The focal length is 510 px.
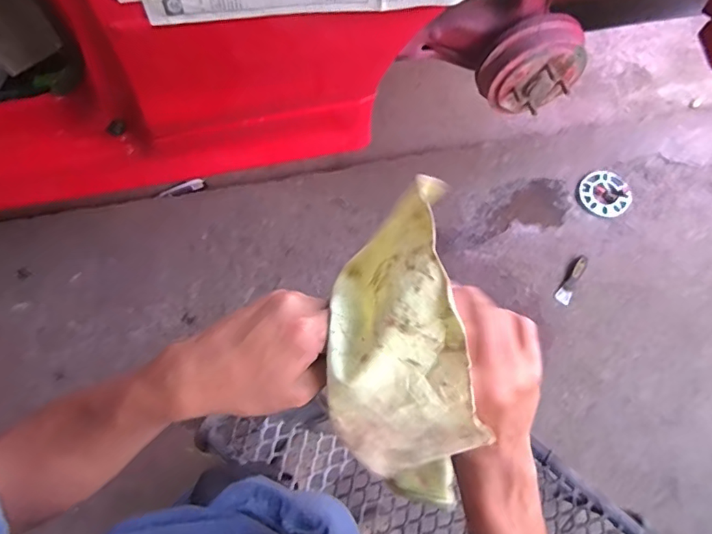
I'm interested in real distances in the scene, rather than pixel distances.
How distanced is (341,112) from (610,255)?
1084 millimetres

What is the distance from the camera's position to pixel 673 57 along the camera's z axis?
1972mm

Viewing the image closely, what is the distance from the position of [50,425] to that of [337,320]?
20.3 cm

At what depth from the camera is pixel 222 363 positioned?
0.29 m

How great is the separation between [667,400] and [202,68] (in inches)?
56.35

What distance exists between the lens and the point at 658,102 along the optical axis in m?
1.91

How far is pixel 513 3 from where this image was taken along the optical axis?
3.217ft

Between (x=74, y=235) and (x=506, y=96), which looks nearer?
(x=506, y=96)

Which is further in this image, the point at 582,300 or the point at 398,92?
the point at 398,92

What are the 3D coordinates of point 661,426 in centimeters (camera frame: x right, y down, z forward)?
(82.5, 43.0, 137.3)

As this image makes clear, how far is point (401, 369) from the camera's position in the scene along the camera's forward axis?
279 mm

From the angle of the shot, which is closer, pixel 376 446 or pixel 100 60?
pixel 376 446

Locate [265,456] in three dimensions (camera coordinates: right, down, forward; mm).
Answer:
(-153, 322, 865)

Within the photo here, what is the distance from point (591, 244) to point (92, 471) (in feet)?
5.06

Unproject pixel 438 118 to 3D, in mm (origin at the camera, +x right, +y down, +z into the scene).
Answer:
(308, -556, 1901)

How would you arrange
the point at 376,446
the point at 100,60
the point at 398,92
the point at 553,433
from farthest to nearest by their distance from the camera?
1. the point at 398,92
2. the point at 553,433
3. the point at 100,60
4. the point at 376,446

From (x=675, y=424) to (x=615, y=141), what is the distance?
930mm

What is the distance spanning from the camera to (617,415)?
140.4 cm

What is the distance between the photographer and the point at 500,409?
11.50 inches

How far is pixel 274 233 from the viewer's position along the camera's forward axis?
1615 mm

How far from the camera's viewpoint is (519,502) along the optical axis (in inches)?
12.54

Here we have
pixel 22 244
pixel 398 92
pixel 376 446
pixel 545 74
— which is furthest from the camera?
pixel 398 92

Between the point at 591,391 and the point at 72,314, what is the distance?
1.53 m
